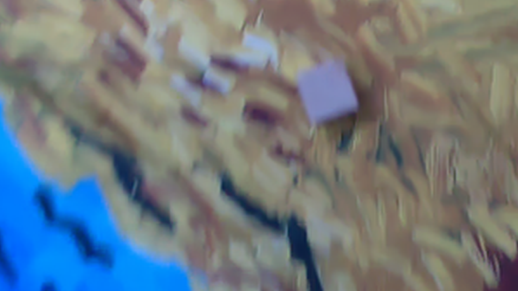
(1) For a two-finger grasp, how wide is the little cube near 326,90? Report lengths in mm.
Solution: 29 mm
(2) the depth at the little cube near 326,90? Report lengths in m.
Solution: 0.456 m
